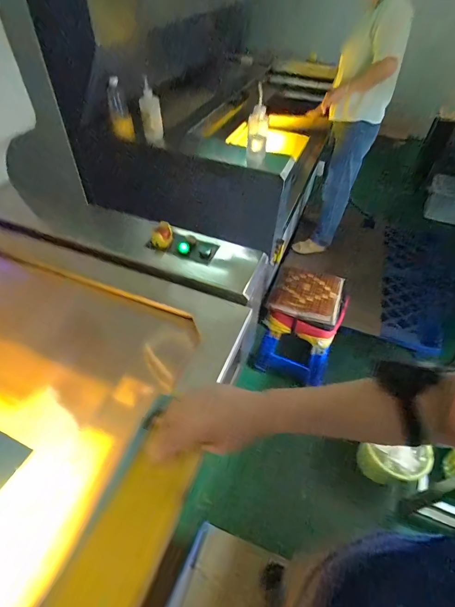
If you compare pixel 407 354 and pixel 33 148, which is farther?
pixel 407 354

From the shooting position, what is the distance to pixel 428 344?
1821 millimetres

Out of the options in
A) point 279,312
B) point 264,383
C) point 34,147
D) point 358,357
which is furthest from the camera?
point 358,357

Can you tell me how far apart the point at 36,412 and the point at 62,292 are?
0.37 meters

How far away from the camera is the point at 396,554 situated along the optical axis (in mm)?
343

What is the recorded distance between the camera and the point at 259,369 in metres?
1.73

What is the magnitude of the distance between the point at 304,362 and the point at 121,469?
1282 millimetres

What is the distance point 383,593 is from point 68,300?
1063 mm

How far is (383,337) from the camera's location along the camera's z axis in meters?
1.83

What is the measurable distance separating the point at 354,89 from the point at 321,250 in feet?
3.13

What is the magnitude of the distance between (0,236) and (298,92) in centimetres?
235.1

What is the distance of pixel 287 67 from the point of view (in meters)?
2.10

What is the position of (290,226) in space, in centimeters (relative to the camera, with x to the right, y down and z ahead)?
(41.7, -51.2, 219.2)

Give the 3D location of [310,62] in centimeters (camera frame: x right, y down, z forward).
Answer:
(54.2, -157.3, 216.7)

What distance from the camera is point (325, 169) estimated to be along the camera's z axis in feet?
8.51

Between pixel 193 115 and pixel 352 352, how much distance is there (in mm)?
1414

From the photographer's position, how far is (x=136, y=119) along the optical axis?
1300 millimetres

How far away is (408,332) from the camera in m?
1.87

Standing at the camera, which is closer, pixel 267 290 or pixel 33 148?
pixel 33 148

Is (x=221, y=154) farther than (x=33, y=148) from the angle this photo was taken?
Yes

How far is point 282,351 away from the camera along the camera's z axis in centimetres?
162.3

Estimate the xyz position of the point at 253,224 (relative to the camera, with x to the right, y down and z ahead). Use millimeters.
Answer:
(122, -376, 1572)

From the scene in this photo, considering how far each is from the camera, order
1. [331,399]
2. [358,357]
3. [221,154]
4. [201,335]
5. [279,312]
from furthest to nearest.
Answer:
[358,357] → [279,312] → [221,154] → [201,335] → [331,399]
